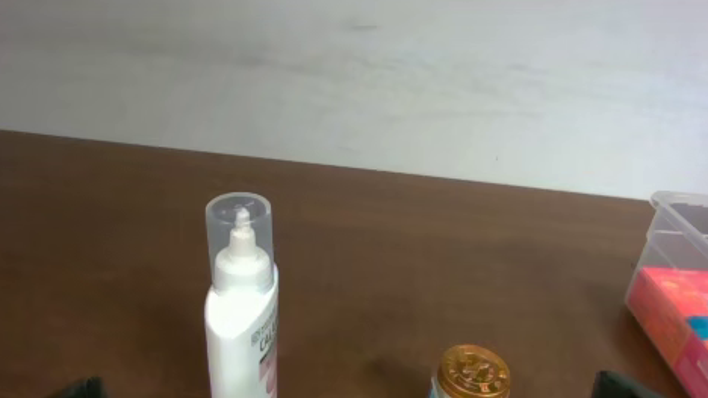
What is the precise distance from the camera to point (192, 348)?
329mm

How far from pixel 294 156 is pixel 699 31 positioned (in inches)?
19.02

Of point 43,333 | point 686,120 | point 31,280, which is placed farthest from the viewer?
point 686,120

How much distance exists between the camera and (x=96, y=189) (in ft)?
1.713

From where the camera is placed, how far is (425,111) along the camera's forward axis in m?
0.602

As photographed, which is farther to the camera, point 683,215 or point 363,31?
point 363,31

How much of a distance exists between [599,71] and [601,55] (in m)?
0.019

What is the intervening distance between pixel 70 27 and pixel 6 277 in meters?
0.348

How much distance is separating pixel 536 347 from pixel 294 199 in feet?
0.962

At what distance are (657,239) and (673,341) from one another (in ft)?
0.255

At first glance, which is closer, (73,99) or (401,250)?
(401,250)

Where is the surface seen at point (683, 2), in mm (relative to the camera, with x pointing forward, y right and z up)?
(530, 350, 209)

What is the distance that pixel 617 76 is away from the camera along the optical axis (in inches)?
22.34

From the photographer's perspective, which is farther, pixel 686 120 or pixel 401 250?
pixel 686 120

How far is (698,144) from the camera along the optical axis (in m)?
0.596

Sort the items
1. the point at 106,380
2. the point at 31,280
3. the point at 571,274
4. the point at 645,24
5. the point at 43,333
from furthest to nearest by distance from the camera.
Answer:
the point at 645,24 > the point at 571,274 > the point at 31,280 > the point at 43,333 > the point at 106,380

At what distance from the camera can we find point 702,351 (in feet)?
1.026

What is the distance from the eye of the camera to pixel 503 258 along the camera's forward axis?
0.473m

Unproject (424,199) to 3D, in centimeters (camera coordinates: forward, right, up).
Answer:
(57.3, 8.1, -0.1)

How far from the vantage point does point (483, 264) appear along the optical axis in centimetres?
45.9

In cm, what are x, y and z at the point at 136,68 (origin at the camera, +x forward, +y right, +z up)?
(60.7, -26.5, 15.8)

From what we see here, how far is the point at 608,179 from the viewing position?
62.4 centimetres

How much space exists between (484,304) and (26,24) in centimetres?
61.4
